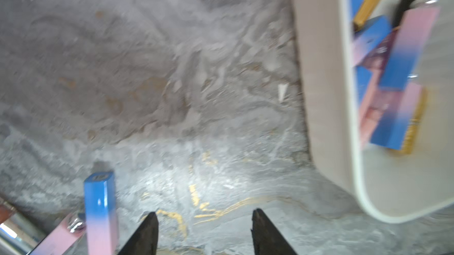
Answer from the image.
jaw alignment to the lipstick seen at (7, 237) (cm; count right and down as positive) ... -16.2, +5.5
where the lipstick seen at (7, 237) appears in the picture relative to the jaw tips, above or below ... below
